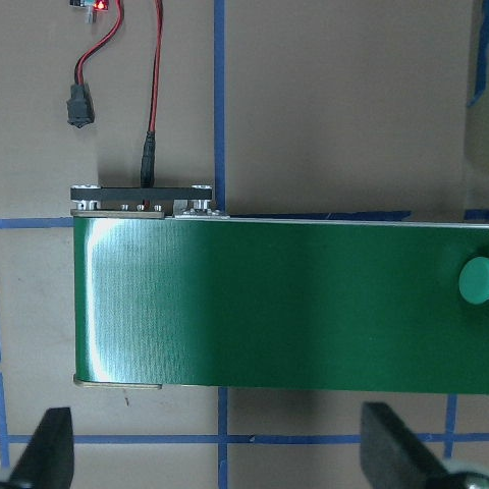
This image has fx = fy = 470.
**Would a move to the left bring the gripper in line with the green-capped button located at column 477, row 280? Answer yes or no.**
No

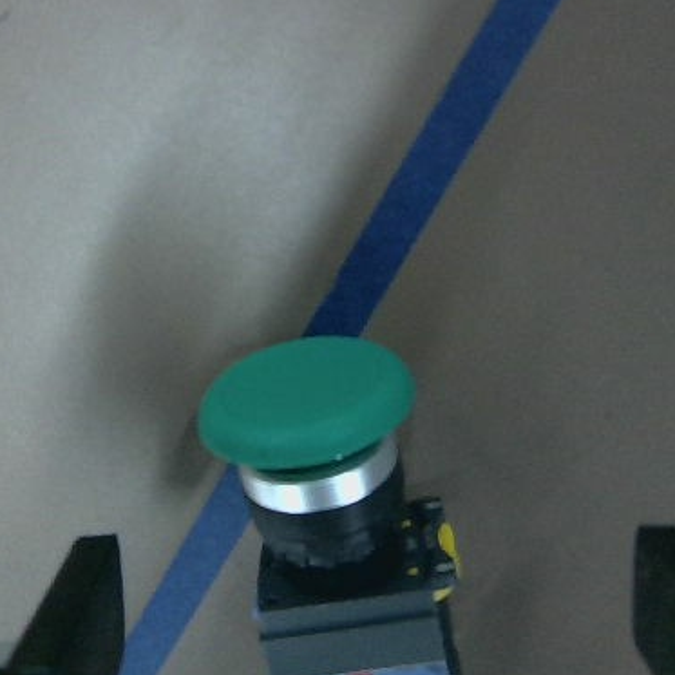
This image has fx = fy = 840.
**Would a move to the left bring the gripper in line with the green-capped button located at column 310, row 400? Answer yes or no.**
Yes

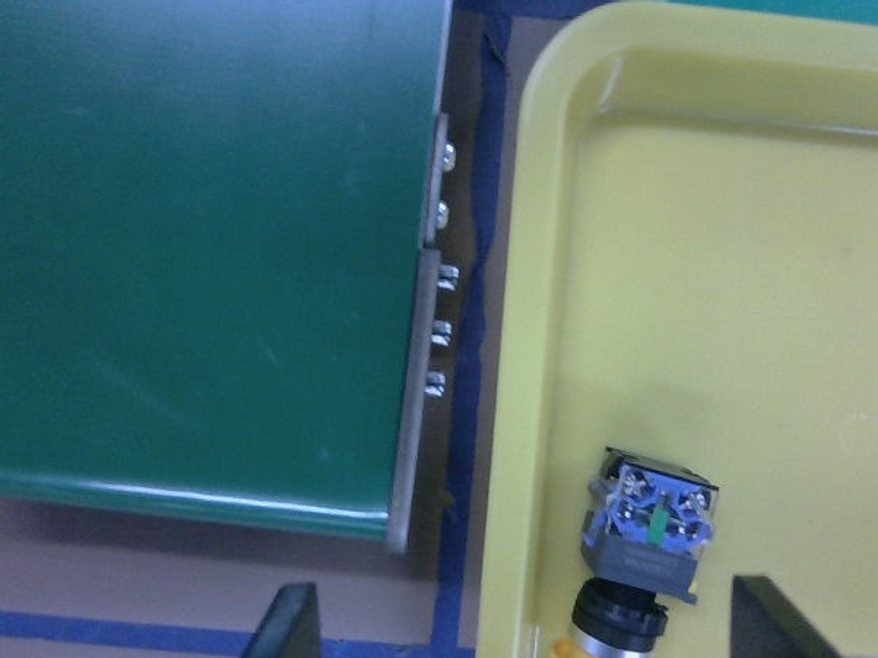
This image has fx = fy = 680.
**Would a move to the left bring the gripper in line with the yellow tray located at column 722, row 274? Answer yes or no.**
No

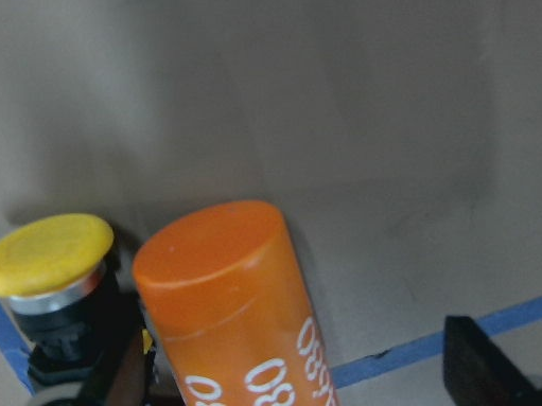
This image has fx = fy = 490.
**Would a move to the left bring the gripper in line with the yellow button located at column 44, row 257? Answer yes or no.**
Yes

